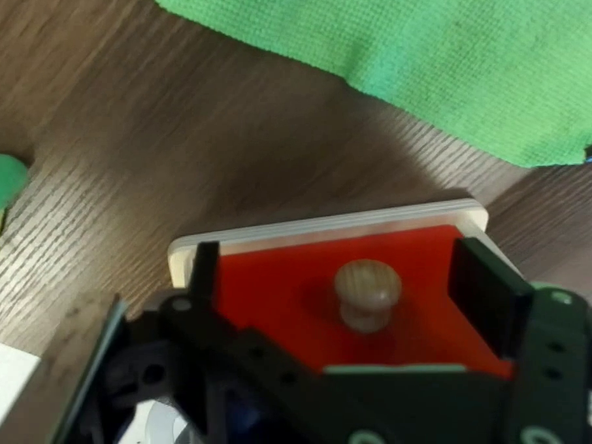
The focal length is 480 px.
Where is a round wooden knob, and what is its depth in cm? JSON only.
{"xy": [367, 281], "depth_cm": 16.4}
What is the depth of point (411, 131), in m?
0.20
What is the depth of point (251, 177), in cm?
20.4
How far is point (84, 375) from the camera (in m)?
0.09
